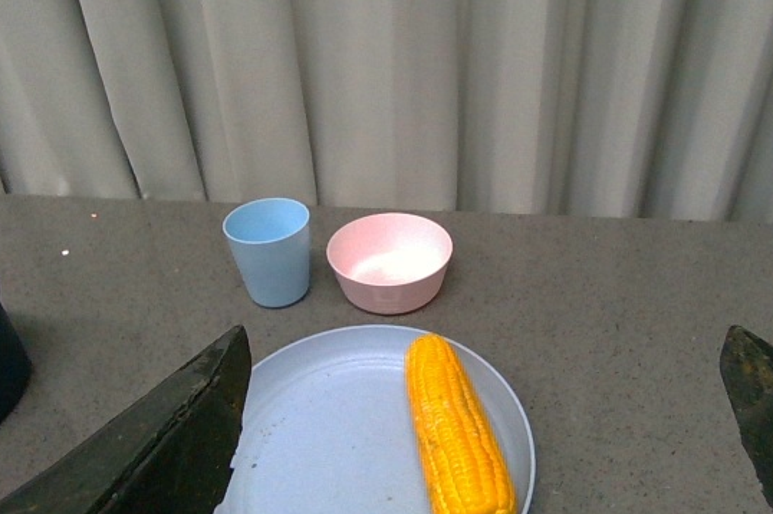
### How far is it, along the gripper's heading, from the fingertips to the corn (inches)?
The corn is 5in ahead.

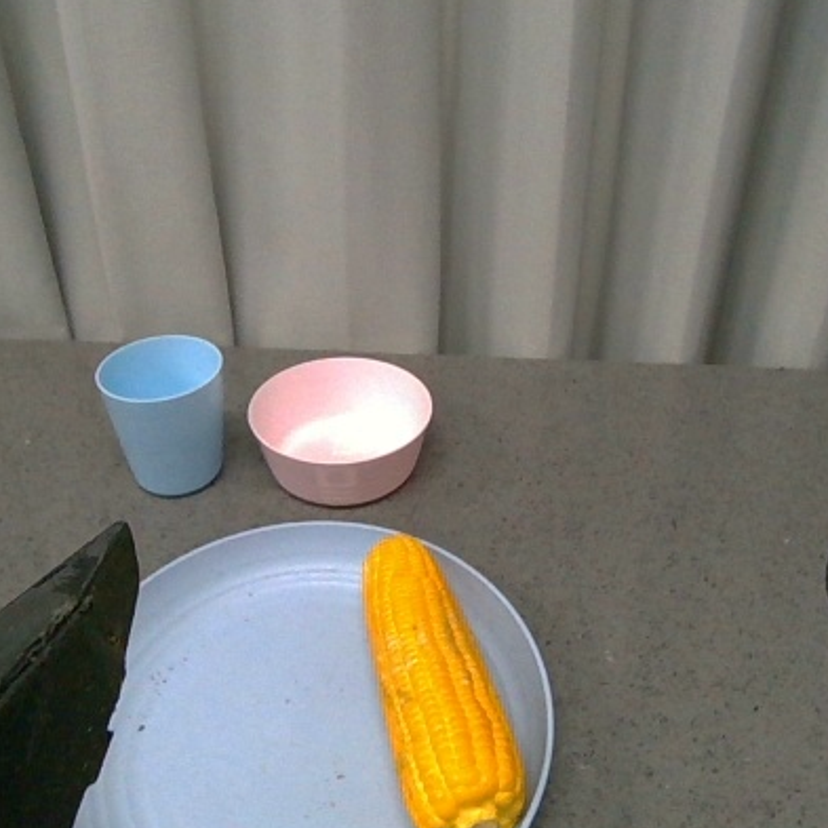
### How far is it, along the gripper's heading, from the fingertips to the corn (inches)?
The corn is 5in ahead.

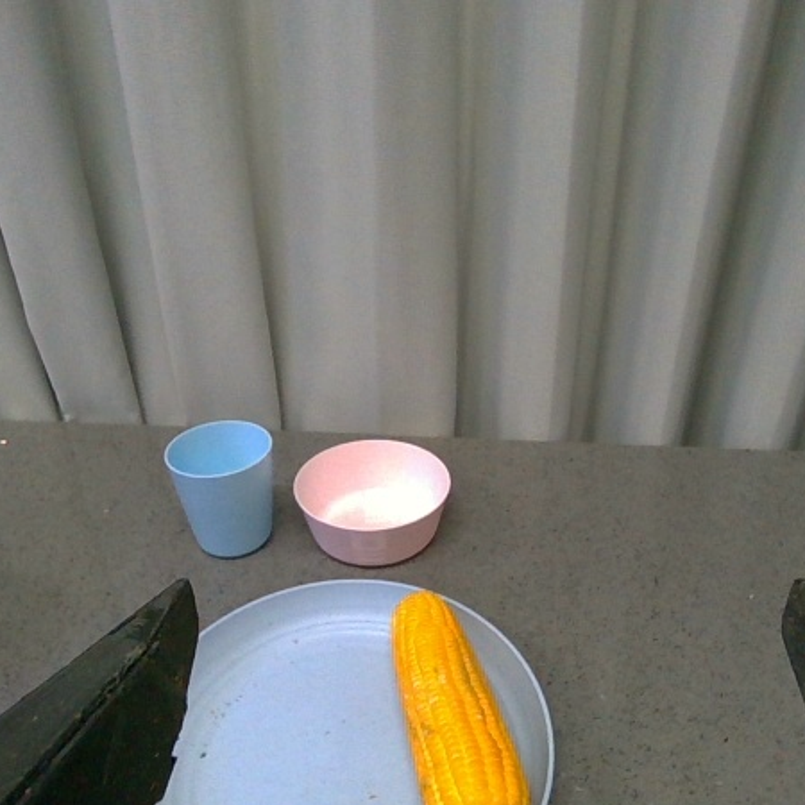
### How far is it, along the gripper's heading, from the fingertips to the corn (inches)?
The corn is 5in ahead.

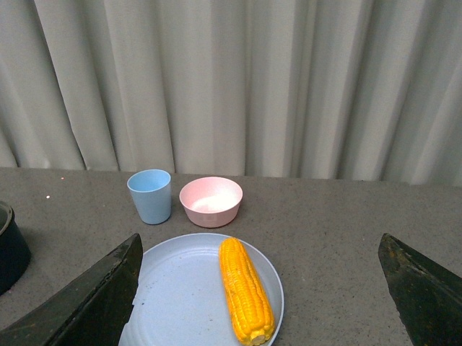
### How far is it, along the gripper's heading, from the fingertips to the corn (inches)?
The corn is 5in ahead.

